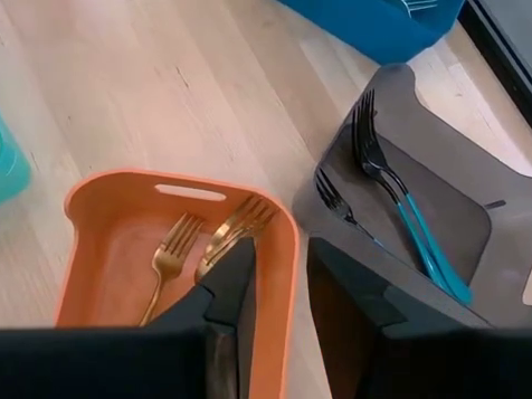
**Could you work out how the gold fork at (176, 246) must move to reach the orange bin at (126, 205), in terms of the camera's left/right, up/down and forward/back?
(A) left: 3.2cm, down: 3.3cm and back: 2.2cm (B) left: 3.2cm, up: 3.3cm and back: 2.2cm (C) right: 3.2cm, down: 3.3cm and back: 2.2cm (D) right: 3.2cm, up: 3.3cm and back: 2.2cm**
B

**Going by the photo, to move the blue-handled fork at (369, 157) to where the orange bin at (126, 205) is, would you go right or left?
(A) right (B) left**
B

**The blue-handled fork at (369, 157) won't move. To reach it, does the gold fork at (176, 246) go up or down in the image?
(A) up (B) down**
A

